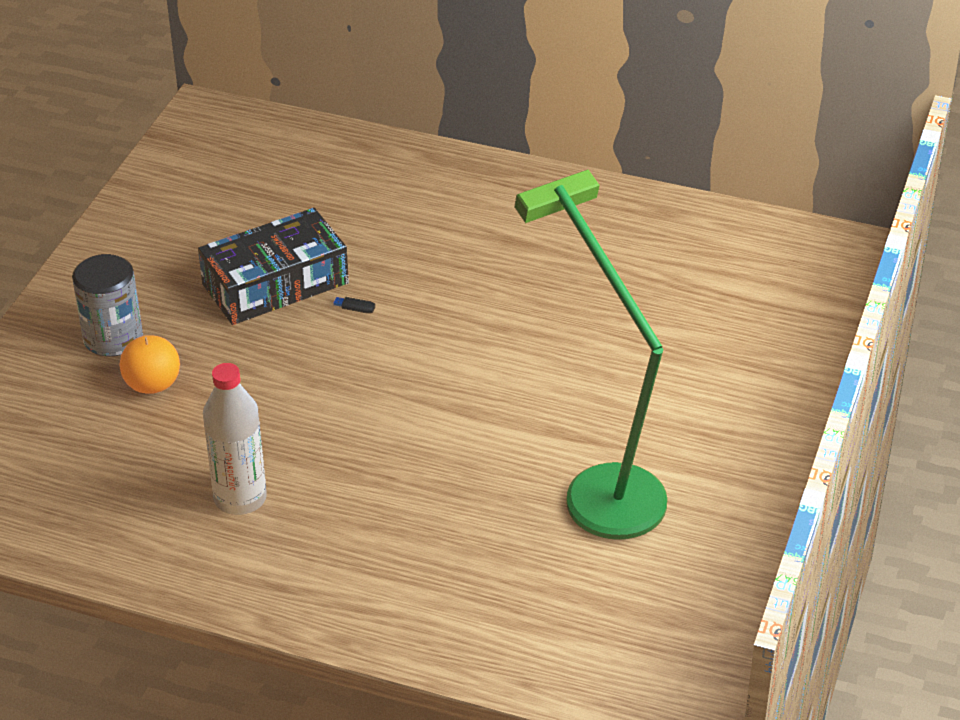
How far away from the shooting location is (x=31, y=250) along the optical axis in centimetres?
381.8

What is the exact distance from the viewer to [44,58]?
13.979 feet

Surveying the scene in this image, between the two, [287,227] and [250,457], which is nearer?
[250,457]

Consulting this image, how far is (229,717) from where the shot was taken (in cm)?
304.5

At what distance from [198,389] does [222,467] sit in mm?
227

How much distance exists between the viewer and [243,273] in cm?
266.7

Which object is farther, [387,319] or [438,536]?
[387,319]

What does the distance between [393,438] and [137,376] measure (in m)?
0.316

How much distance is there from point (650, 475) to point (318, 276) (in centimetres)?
52.8

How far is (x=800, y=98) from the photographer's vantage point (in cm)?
274.0

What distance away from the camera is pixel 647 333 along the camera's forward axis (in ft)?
7.298

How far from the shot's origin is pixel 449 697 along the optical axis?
225.3 cm

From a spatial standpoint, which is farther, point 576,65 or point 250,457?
point 576,65

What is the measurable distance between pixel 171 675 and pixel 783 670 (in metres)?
1.215

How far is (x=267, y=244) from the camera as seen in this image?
8.887ft

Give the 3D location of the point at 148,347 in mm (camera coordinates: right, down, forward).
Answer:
(-396, -15, 2562)

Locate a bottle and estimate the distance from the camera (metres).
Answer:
(234, 444), 2.373 metres

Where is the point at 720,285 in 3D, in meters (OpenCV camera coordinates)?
(0.308, -0.095, 2.742)

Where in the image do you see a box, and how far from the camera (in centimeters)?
(273, 265), 267.8 centimeters
